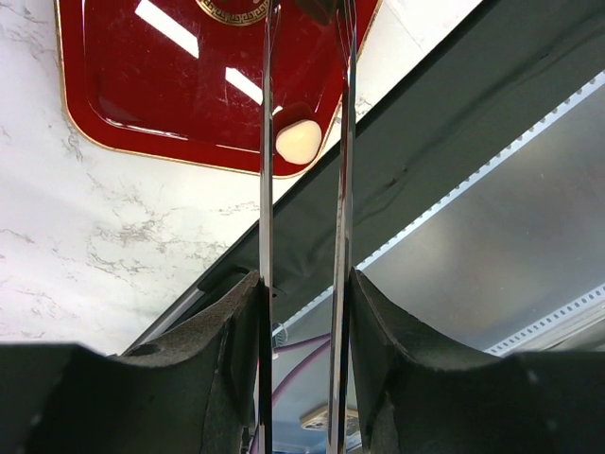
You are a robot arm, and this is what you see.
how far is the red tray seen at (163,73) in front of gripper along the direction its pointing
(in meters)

Around 0.146 meters forward.

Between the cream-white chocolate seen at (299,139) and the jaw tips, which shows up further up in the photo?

The cream-white chocolate seen at (299,139) is further up in the photo.

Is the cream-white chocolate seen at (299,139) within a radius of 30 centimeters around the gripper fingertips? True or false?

true

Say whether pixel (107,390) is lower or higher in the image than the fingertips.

Pixel (107,390) is lower in the image.

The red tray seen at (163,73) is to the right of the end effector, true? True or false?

false

